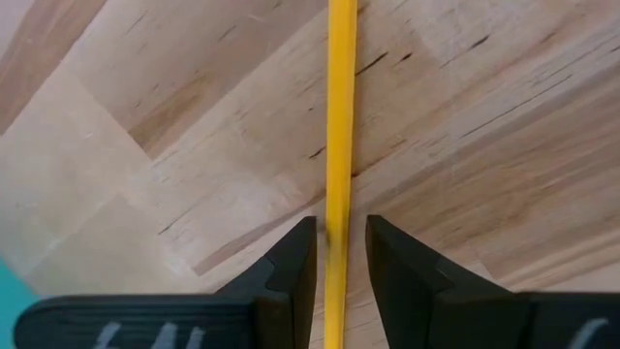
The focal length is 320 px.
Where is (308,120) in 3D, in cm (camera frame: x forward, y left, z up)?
(10.1, 0.3, 1.8)

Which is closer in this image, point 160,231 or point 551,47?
point 551,47

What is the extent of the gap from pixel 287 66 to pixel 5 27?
9.9 centimetres

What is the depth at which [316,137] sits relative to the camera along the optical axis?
0.103 m

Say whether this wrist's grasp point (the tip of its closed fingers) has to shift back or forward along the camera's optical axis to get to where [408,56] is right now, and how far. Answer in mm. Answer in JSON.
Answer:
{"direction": "back", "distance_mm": 19}

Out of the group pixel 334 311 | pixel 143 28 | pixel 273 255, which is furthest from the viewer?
pixel 334 311

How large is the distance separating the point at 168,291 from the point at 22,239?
72 millimetres

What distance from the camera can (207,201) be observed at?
0.119 meters

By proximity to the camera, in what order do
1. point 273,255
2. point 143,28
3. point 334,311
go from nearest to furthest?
1. point 273,255
2. point 143,28
3. point 334,311

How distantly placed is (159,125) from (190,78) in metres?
0.022

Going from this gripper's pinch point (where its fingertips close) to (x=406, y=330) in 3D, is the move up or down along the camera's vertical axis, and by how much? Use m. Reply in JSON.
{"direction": "down", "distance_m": 0.018}

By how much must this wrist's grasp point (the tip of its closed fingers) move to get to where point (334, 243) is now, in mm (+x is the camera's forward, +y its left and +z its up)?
(1, 4, -5)

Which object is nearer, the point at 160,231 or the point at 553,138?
the point at 553,138

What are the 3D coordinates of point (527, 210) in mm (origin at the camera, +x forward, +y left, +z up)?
(100, -68, -11)

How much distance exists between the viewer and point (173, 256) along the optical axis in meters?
0.132

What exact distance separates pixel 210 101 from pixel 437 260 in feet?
0.274

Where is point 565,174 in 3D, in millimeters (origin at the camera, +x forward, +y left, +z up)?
(94, -75, 0)

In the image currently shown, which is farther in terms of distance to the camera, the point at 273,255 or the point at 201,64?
the point at 201,64

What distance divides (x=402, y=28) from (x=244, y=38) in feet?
0.153

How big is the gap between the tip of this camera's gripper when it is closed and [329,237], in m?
0.007

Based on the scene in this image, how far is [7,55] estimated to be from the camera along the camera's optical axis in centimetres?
11.1

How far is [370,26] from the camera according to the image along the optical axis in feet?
0.290

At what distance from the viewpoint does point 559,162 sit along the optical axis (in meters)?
0.093

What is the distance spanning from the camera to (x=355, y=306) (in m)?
0.125

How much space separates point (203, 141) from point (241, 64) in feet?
0.099

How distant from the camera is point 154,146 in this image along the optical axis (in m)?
0.114

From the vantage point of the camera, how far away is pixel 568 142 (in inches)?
3.58
